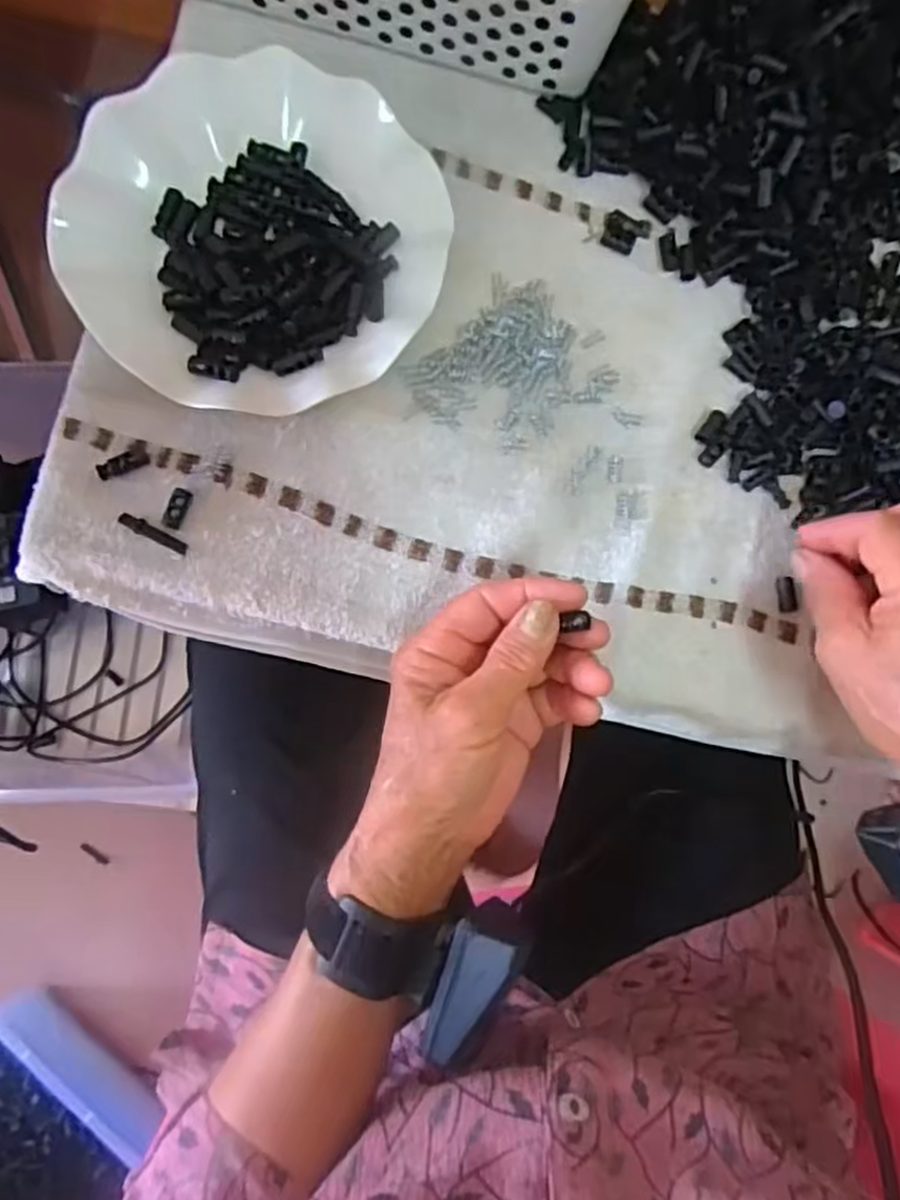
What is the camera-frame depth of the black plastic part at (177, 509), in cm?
37.2
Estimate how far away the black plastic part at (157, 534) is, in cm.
37.1
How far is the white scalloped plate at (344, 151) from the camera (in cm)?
37.5
